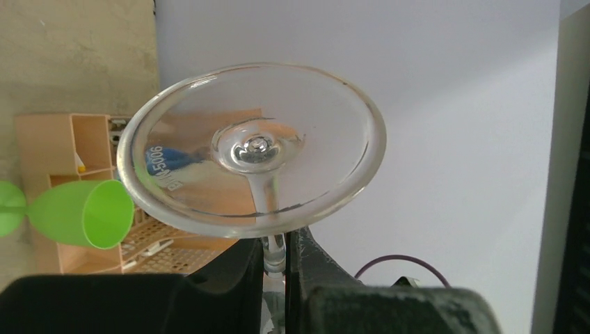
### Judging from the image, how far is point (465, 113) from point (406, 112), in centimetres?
That's roughly 13.4 cm.

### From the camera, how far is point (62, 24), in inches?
18.8 in or so.

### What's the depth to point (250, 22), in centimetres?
Somewhere near 74.1 cm.

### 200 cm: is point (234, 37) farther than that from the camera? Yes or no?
No

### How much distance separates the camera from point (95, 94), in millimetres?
Depth: 543 mm.

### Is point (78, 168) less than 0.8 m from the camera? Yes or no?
Yes

